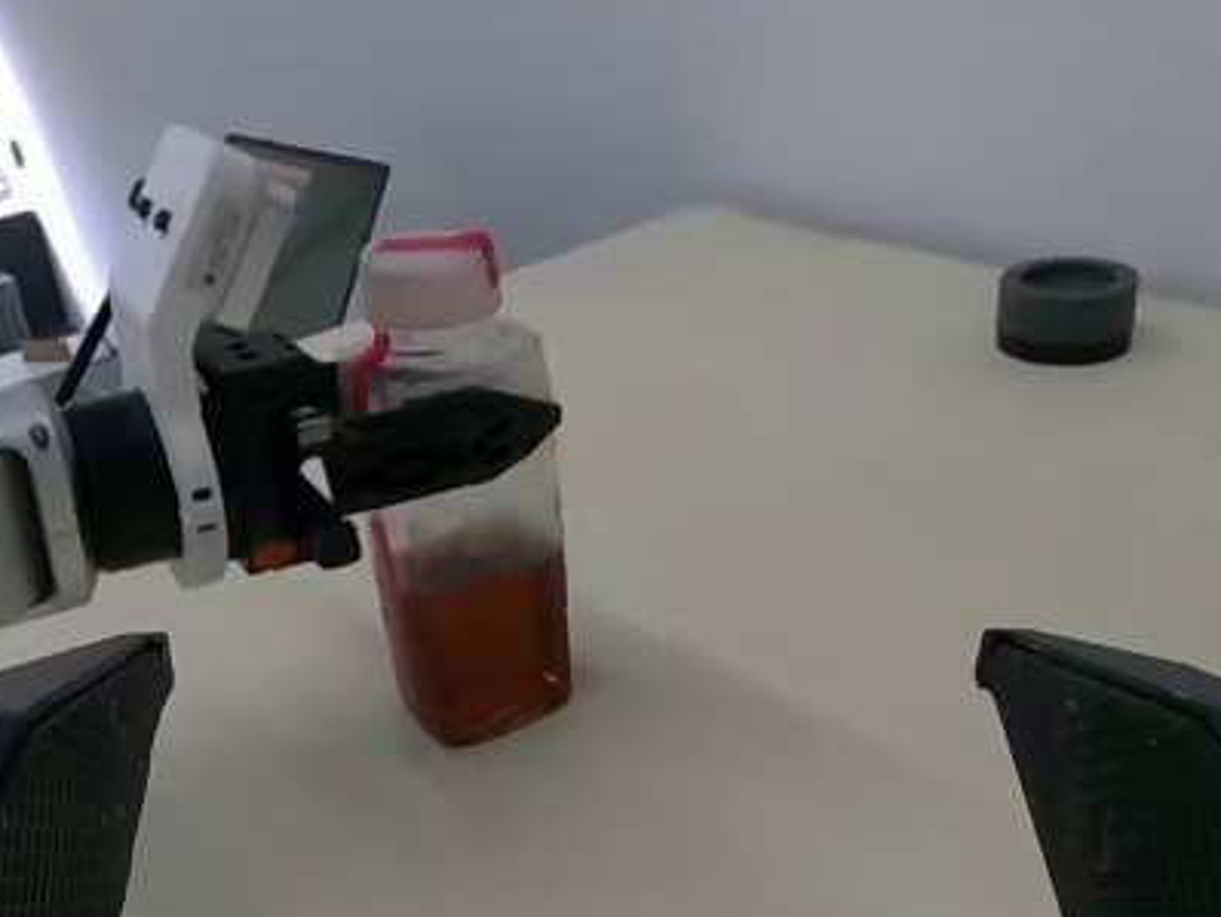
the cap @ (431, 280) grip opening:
1.5 inches
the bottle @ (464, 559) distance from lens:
14.3 inches
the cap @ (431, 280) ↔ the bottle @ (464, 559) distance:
3.3 inches
